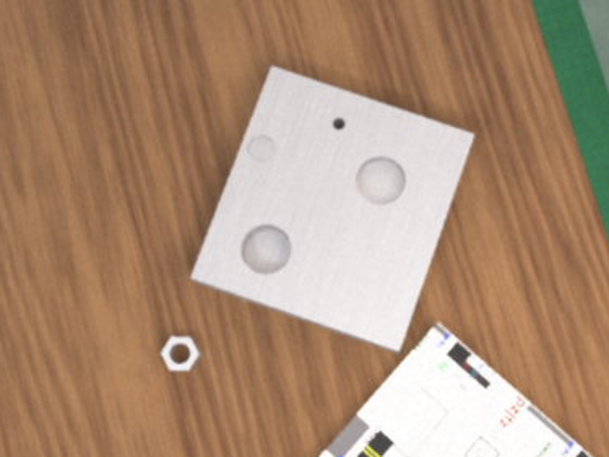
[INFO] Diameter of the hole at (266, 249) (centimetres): 4.0 cm
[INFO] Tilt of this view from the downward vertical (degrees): 12 degrees
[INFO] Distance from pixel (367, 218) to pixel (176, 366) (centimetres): 19.0 cm
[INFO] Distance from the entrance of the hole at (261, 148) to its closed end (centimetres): 0.4 cm
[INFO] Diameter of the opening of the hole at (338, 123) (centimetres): 1.0 cm
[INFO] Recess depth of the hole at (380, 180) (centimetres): 1.3 cm
